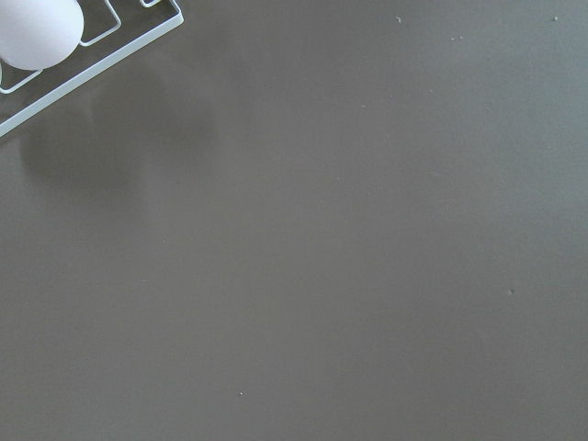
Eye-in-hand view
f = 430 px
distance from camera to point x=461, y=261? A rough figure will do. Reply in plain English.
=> Close to 42cm.
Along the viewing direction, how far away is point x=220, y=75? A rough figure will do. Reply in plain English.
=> Roughly 43cm from the viewpoint.
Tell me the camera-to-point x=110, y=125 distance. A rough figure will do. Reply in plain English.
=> Maybe 42cm.
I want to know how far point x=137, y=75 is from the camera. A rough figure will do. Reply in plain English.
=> 43cm.
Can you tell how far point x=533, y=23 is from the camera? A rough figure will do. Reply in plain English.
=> The depth is 46cm.
